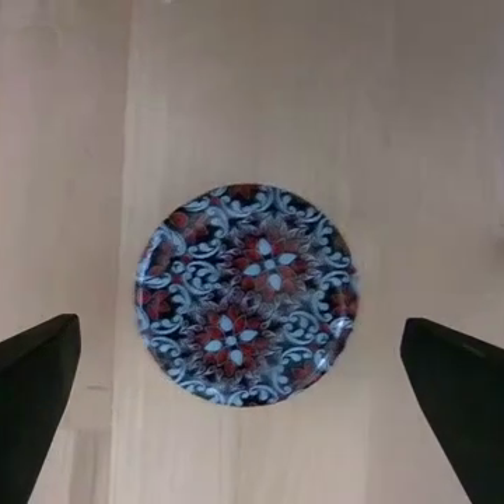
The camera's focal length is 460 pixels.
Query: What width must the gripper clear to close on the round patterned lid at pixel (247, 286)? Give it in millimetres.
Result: 60mm.
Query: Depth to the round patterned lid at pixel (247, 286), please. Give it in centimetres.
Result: 12.1cm.
